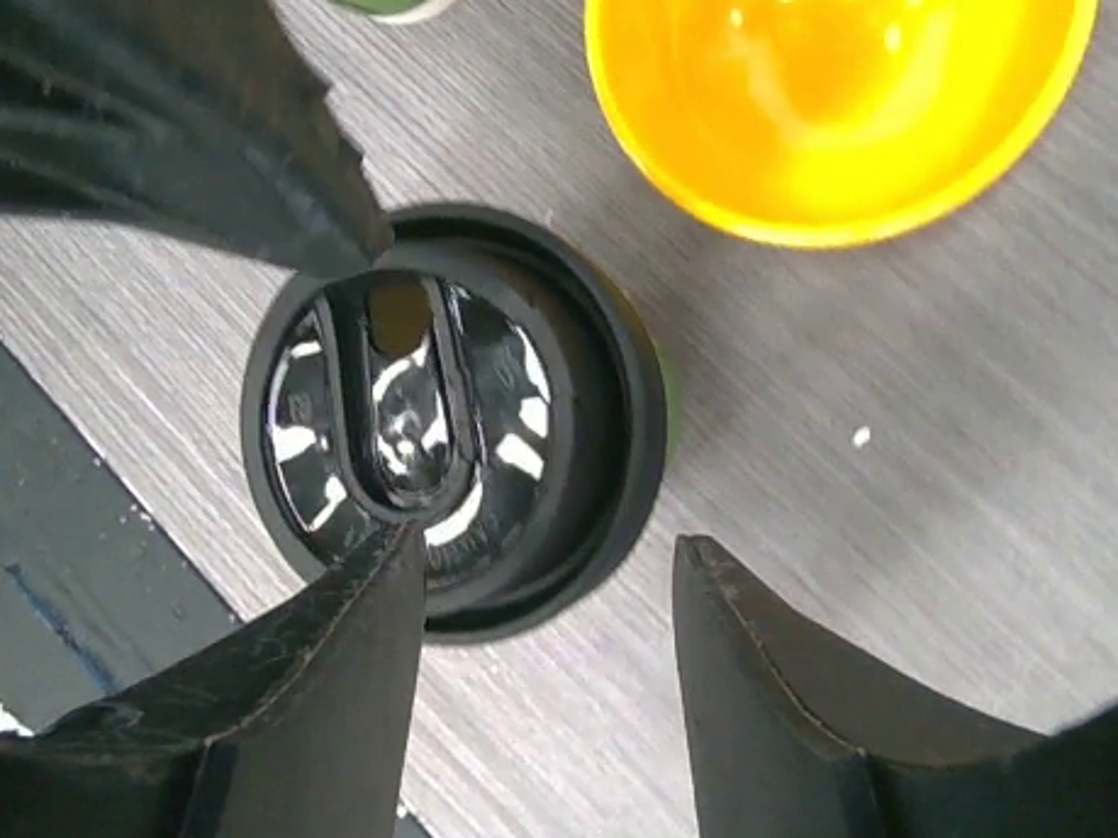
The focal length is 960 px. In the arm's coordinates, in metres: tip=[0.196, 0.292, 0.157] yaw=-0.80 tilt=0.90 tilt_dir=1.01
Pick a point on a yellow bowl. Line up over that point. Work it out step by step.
Yellow bowl: at (831, 42)
Spot straight below the gripper: (565, 548)
Error right in the picture ≈ 0.041 m
Error up in the picture ≈ 0.122 m
Picture right, in the arm's axes = (cos(yaw), sin(yaw)) = (cos(-0.80), sin(-0.80)) = (0.697, -0.717)
Picture up, in the arm's axes = (-sin(yaw), cos(yaw)) = (0.717, 0.697)
Move = error right × picture right + error up × picture up = 0.041 × (0.697, -0.717) + 0.122 × (0.717, 0.697) = (0.116, 0.056) m
New position = tip + move = (0.196, 0.292) + (0.116, 0.056) = (0.312, 0.348) m
Distance to move = √(0.116² + 0.056²) = 0.129 m
Lined up before the move (within 0.02 m)? 0.129 ≥ 0.02, so no
